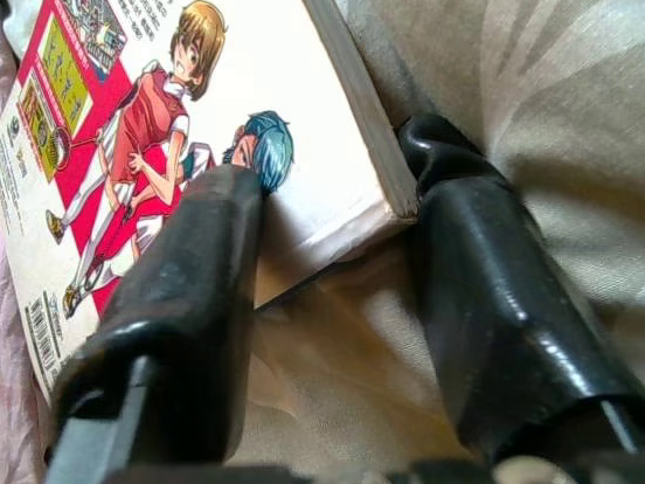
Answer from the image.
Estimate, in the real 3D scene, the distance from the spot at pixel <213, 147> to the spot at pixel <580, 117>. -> 3.0 in
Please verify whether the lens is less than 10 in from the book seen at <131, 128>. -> yes
